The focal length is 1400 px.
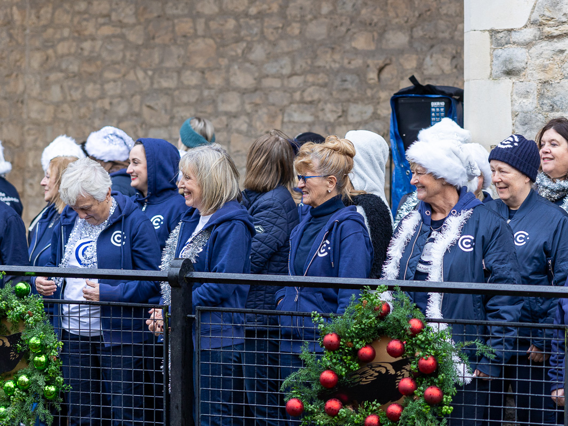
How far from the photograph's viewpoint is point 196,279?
5304 millimetres

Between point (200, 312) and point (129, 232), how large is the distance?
1755 mm

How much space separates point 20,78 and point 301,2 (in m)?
4.03

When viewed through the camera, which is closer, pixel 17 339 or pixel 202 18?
pixel 17 339

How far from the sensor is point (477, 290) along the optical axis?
15.6 feet

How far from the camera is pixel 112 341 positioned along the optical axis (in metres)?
6.47

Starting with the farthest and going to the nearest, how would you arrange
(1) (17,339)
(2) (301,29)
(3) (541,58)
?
(2) (301,29), (3) (541,58), (1) (17,339)

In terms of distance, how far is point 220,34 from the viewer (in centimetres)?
1634

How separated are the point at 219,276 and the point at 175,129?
1160cm

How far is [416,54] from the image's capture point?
14.9 m

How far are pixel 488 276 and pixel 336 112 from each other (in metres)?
9.90

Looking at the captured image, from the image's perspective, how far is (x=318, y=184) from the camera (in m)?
6.50

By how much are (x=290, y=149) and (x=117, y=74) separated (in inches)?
369

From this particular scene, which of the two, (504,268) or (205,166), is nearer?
(504,268)

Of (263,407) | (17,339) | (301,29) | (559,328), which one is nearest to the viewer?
(559,328)

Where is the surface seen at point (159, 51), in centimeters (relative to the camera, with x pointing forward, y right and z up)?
(1676, -149, 193)

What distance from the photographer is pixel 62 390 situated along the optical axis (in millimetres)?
5846

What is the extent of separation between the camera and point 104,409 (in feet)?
23.7

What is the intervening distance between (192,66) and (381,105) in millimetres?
2602

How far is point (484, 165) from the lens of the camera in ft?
25.8

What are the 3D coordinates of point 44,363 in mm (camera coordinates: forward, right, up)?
(5705, -978, -616)

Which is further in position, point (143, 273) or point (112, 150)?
point (112, 150)

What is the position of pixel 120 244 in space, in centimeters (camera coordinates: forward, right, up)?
(708, -83, -16)
